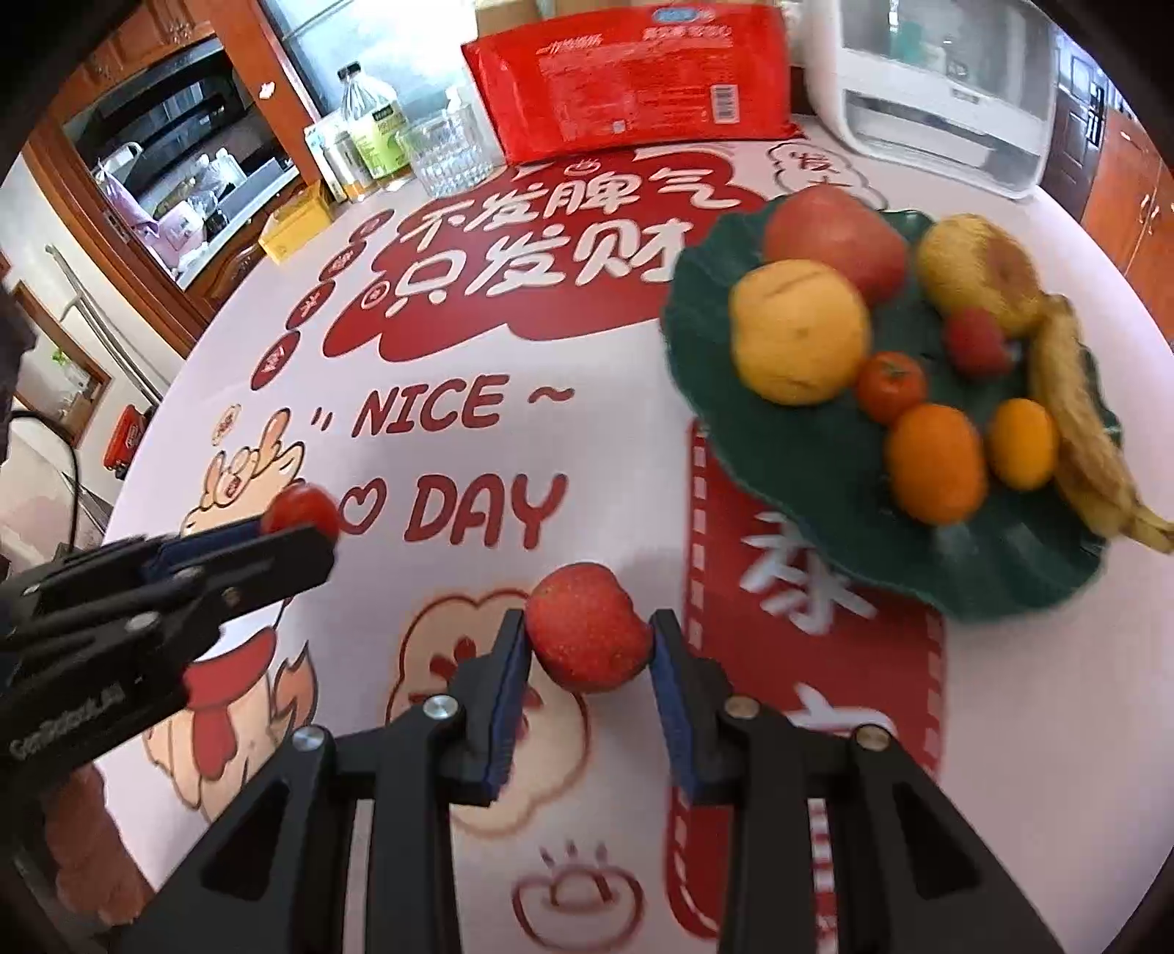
Q: Turn the image upside down: which of the yellow citrus or the red strawberry located at [585, 624] would now appear lower? Return JSON.
A: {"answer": "the yellow citrus"}
Q: Would tapping the apple from the left move it closer to the middle of the image? Return JSON.
A: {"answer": "no"}
Q: If this photo were rotated 90 degrees counterclockwise, would the yellow citrus end up nearer the top or bottom? Return JSON.
A: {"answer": "top"}
Q: Using column numbers that increase to the right, is the column of the yellow citrus the smaller number compared with the red strawberry located at [585, 624]? Return JSON.
A: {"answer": "no"}
Q: Suppose you tipped the photo onto its side so its top edge faced right. Which of the red strawberry located at [585, 624] or the apple would sit nearer the right edge? Return JSON.
A: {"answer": "the apple"}
